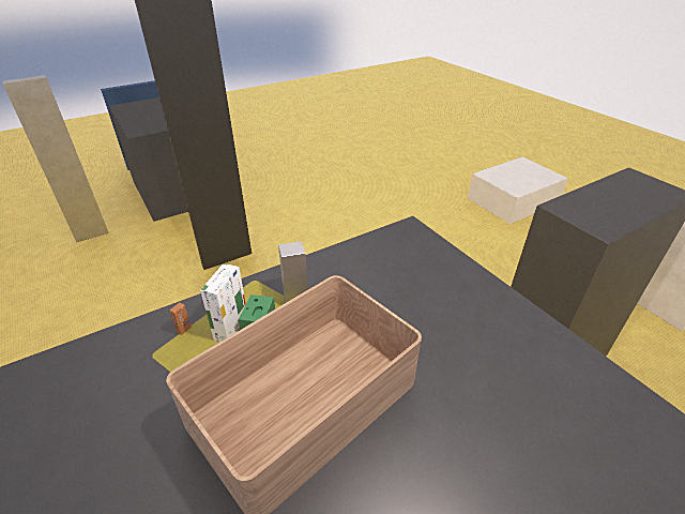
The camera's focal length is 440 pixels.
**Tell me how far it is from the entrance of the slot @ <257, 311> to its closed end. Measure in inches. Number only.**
0.3

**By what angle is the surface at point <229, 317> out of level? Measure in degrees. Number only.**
90

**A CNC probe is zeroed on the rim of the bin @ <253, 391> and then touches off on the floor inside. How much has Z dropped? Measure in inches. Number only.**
4.8

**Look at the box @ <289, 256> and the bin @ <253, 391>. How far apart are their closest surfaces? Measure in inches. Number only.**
2.7

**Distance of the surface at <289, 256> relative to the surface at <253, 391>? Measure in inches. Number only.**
10.8

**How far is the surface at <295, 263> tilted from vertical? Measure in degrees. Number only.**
0

